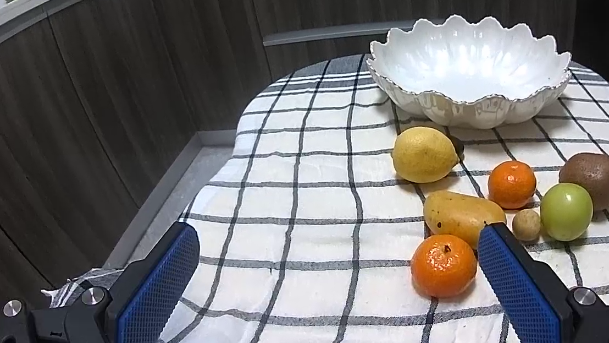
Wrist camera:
Query: Would the lemon at (423, 155) make it through a 3 inches-wide passage?
Result: yes
Query: Which one is less deep in the scene, the white scalloped bowl at (459, 74) or the lemon at (423, 155)?
Result: lemon
Query: please estimate depth for the kiwi at (597, 173)
Report lengths in inches. Number only.
Result: 9.1
